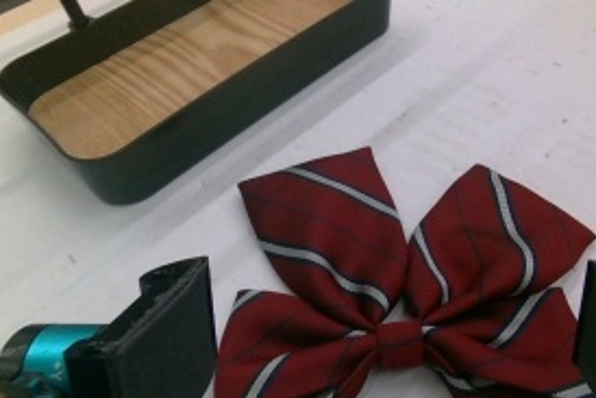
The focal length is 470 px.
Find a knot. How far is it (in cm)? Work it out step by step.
Location: (401, 353)
Endpoints: (397, 323), (402, 369)
Size in pixels = sqrt((402 - 397)^2 + (369 - 323)^2) = 46 px
Actual size ≈ 1.5 cm
Depth = focal length * actual size / size in pixels = 470 * 1.5 / 46 = 15.3 cm
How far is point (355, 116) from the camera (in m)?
0.240
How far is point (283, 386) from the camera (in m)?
0.150
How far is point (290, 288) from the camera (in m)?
0.184
